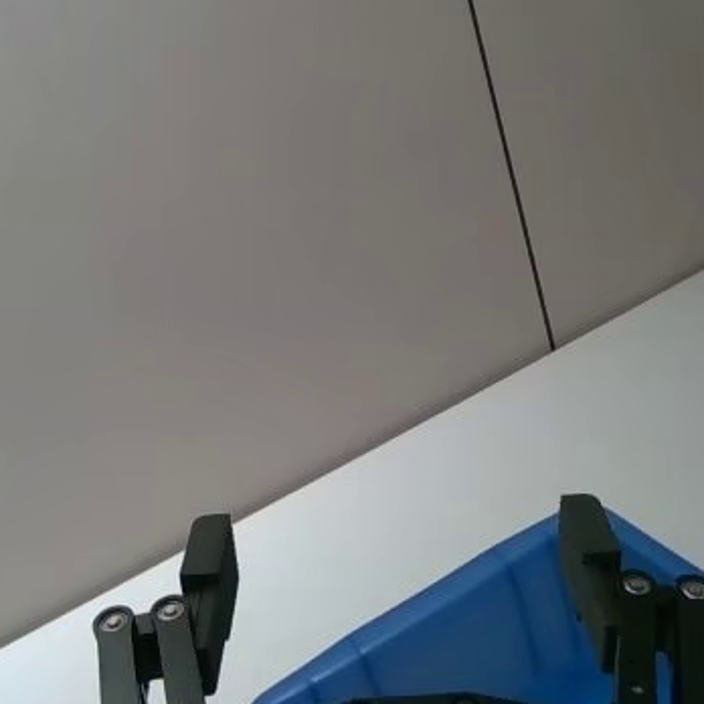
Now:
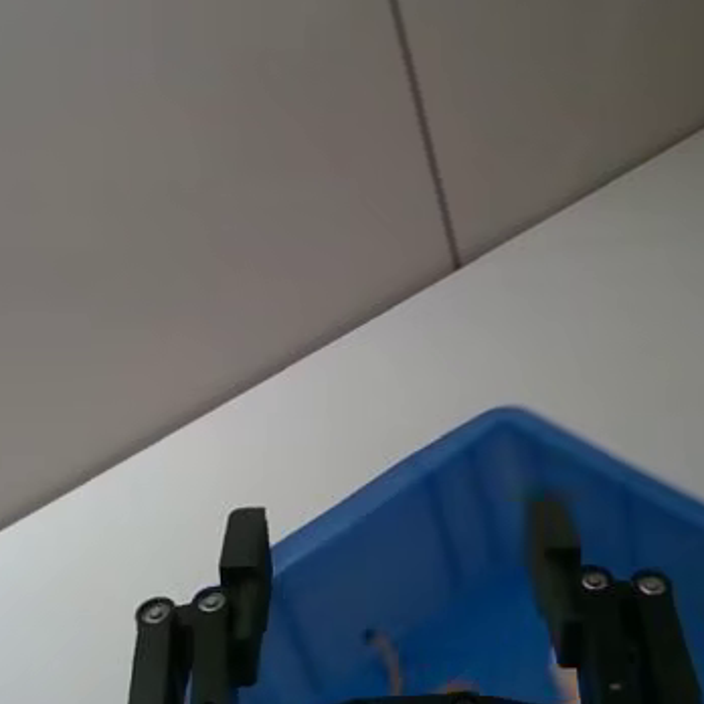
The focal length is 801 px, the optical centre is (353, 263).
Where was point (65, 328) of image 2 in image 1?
[181, 401]
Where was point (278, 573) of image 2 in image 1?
[365, 654]
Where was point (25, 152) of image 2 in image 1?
[152, 243]
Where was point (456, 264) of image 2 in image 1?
[551, 344]
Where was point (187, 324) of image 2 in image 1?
[290, 400]
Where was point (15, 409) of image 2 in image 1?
[133, 474]
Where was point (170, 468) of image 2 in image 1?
[271, 536]
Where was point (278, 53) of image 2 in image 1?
[381, 150]
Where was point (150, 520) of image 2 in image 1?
[251, 587]
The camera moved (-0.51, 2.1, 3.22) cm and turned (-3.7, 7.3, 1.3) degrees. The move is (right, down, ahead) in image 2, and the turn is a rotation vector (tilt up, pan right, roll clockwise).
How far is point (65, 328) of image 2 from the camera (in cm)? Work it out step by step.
Same point in image 1: (181, 401)
Lens distortion: small
Without the rotation = (181, 401) rotated by (3.7, -7.3, -1.3) degrees = (76, 357)
Shift in y = 357 - 328 = 29 px
Pixels from centre = 357 - 263 = 94 px
Depth = (focal length · move down - pixels from centre · move ahead) / shift = (801 · 2.1 - 94 · 3.22) / 29 = (1682.1 - 302.68) / 29 = 1379.42 / 29 = 47.6 cm
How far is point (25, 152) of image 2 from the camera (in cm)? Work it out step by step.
Same point in image 1: (152, 243)
Lens distortion: small
Without the rotation = (152, 243) rotated by (3.7, -7.3, -1.3) degrees = (37, 195)
Shift in y = 195 - 152 = 43 px
Pixels from centre = 195 - 263 = -68 px
Depth = (focal length · move down - pixels from centre · move ahead) / shift = (801 · 2.1 - (-68) · 3.22) / 43 = (1682.1 - (-218.96)) / 43 = 1901.06 / 43 = 44.2 cm
